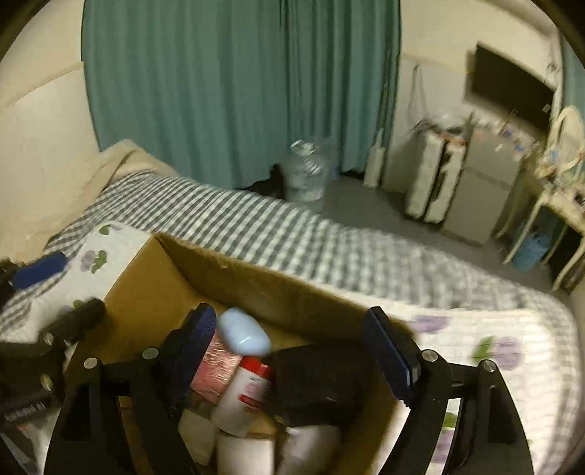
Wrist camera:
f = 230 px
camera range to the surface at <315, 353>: 168 millimeters
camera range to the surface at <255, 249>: 298 millimeters
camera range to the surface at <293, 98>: 1739 millimeters
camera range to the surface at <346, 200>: 1725 millimeters
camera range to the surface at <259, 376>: 173 millimeters
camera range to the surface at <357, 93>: 1533 millimeters
